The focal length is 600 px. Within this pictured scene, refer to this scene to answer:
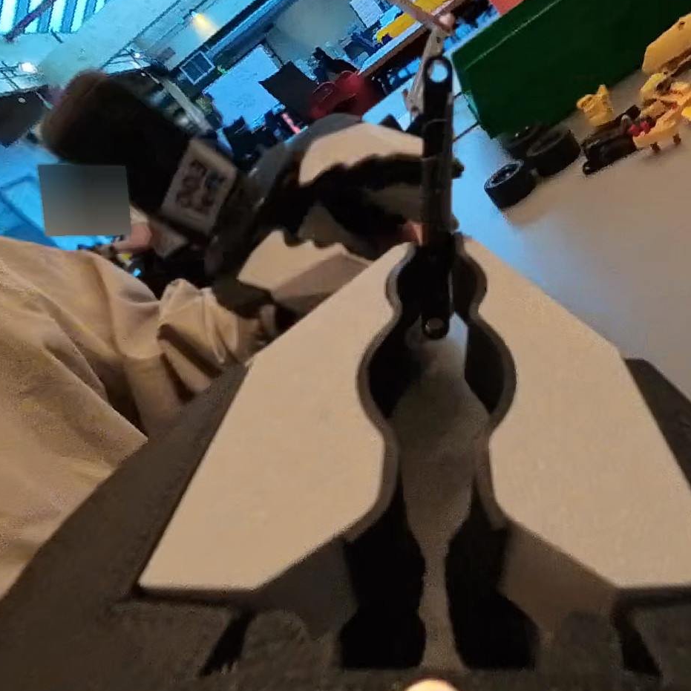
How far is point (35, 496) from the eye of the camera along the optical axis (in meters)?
0.371

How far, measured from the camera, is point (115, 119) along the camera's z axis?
26.6 centimetres

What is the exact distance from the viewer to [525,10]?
700 millimetres

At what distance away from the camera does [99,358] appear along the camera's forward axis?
0.483 m

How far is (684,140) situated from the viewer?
1.245 ft

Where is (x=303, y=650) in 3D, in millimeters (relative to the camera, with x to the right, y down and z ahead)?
(-3, 29, 61)

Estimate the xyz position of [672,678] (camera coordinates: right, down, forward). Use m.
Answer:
(0.031, 0.031, 0.053)

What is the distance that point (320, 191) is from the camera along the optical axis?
0.253 meters

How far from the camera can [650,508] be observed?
6.8 cm

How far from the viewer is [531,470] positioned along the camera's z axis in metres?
0.075

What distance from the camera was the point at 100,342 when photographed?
49.0 cm
